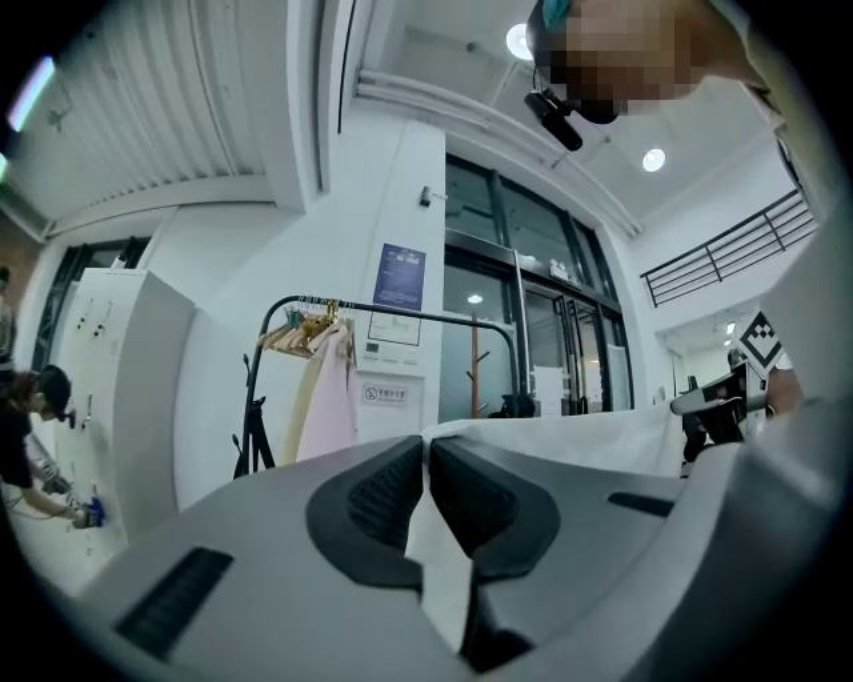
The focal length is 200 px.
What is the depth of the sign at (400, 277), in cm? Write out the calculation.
True size ~ 30.2 cm
Edge pixels: (377, 273), (423, 281)
Apparent size = sqrt((423 - 377)**2 + (281 - 273)**2) = 47 px
Distance = focal length * true size / apparent size = 200 * 30.2 / 47 = 128.5 cm
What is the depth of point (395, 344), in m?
1.155
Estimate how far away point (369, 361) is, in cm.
108.7
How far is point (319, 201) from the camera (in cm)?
124.9
